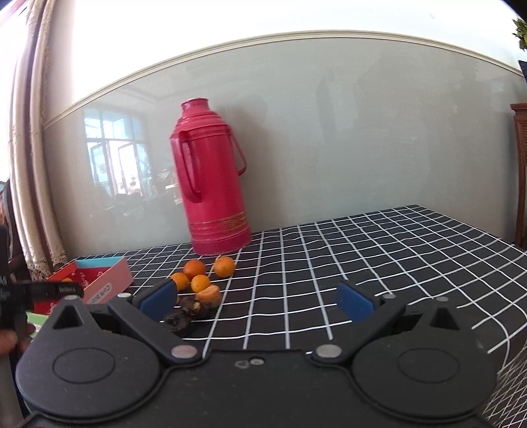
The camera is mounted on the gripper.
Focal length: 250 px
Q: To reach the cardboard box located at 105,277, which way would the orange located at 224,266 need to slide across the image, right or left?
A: left
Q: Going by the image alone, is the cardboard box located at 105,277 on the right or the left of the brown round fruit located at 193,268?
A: left
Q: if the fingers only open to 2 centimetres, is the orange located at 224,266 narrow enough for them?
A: no
